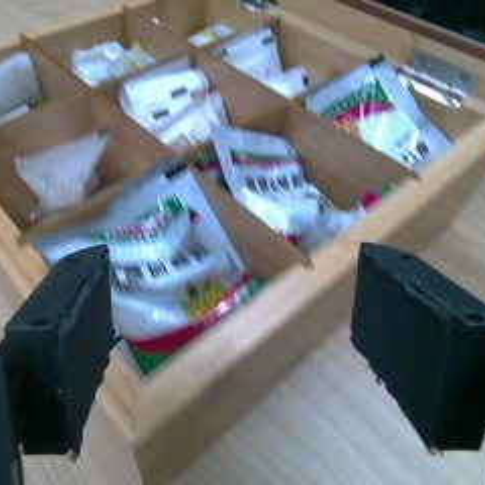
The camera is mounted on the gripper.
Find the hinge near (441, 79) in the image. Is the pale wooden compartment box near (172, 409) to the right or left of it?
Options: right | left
left
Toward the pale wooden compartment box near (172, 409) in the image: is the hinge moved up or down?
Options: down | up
down
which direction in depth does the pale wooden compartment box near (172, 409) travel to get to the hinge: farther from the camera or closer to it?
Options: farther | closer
farther
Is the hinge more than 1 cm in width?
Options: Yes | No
Yes
